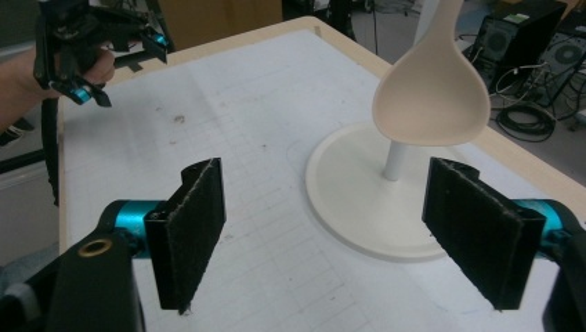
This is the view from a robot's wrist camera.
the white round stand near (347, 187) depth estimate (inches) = 13.8
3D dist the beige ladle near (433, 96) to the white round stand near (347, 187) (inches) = 5.8
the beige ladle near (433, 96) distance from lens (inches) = 9.3
